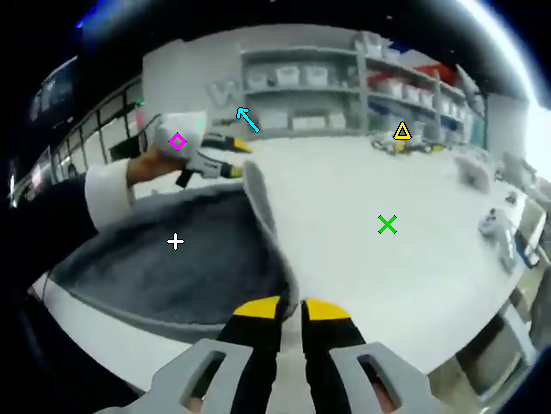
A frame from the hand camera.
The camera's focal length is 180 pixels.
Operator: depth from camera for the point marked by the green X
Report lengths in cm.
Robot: 23.6 centimetres
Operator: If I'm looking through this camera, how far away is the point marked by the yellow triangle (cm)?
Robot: 226.1 centimetres
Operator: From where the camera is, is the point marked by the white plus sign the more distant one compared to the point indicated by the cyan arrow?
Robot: no
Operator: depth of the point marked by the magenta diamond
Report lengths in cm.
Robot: 19.9 centimetres
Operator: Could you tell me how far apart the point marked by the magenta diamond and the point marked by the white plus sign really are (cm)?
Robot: 13.8 centimetres
